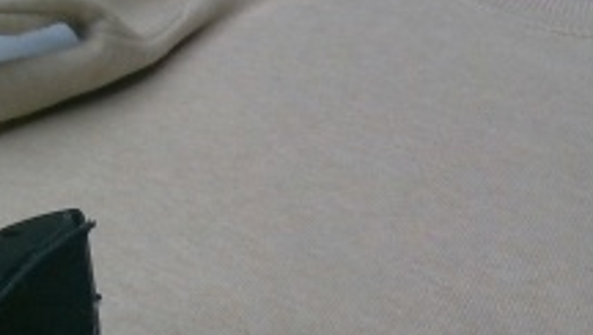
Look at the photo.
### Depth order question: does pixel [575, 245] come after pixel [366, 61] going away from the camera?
No.

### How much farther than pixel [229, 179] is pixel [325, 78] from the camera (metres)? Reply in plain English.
Depth-wise, pixel [325, 78] exceeds pixel [229, 179] by 0.065 m.

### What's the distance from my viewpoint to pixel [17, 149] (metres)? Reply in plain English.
From where the picture was taken, pixel [17, 149] is about 0.258 m away.

